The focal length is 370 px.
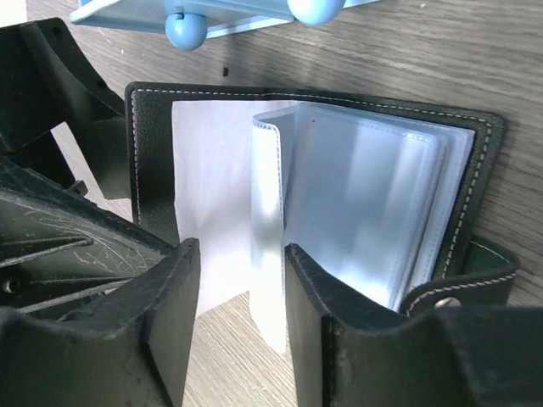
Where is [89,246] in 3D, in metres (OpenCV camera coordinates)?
(-0.070, 0.017, 0.137)

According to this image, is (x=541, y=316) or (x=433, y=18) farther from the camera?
(x=433, y=18)

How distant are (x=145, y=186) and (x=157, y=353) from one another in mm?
101

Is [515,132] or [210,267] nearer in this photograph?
[515,132]

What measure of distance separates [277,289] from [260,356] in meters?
0.09

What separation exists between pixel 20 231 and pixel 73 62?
0.09 m

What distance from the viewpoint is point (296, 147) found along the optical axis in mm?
164

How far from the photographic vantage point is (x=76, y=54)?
0.19 m

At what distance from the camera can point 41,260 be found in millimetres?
144

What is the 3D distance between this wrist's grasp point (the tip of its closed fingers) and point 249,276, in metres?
0.04

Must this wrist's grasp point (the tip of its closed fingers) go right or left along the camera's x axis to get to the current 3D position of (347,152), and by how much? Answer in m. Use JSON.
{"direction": "right", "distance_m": 0.043}

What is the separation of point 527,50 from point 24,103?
0.667ft

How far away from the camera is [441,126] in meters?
0.13

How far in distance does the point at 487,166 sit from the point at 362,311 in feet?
0.25

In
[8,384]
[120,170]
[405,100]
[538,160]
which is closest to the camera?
[8,384]

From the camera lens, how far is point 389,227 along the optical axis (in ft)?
0.46

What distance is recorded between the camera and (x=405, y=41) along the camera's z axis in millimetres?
138

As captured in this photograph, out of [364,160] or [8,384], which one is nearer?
[8,384]

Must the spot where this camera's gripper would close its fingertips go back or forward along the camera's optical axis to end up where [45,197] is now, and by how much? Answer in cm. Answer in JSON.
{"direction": "back", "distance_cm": 2.4}

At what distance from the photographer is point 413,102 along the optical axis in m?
0.14

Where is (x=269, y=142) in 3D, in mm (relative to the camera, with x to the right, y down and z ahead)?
(-1, -24, 145)

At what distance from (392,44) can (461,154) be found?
0.05 meters

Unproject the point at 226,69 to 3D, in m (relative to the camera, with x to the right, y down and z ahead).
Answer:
(-0.026, -0.077, 0.208)

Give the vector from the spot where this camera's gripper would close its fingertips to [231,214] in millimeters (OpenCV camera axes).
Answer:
(-5, -12, 13)

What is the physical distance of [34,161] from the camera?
0.18 meters

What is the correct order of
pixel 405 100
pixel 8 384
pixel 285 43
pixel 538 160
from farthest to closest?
pixel 285 43
pixel 405 100
pixel 538 160
pixel 8 384

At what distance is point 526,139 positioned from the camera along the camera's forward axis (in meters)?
0.12
